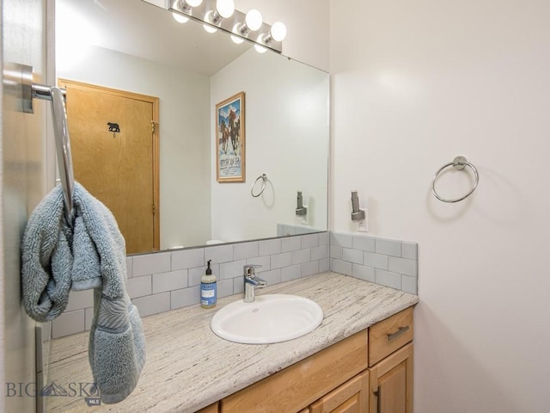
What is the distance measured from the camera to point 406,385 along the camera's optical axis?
1223 mm

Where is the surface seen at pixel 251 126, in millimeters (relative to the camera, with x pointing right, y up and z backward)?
(-121, 411, -1400)

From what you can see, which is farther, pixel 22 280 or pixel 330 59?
pixel 330 59

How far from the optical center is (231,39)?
1.26 m

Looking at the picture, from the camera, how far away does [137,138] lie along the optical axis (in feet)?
3.42

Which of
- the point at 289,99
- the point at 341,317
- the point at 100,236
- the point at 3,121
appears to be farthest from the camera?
the point at 289,99

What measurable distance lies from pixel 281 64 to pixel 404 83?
620 millimetres

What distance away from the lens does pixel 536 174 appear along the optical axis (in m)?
0.94

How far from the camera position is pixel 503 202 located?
101 centimetres

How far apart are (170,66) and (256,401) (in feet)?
3.96

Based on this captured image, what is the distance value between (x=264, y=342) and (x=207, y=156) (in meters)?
0.80

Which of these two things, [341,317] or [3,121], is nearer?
[3,121]

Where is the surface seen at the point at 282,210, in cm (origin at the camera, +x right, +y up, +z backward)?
(4, -2, -150)

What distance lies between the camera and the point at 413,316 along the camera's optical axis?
1.25m

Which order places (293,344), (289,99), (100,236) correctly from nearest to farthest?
(100,236) → (293,344) → (289,99)

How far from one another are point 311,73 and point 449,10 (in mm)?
672

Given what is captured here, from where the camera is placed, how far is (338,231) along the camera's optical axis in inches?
62.8

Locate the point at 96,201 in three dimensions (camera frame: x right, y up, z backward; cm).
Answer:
(-26, 1, -40)

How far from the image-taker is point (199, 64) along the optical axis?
3.90ft

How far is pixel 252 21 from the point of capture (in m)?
1.23

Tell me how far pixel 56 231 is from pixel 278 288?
109 cm

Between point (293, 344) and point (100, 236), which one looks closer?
point (100, 236)

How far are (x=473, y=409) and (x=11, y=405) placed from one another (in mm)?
1473
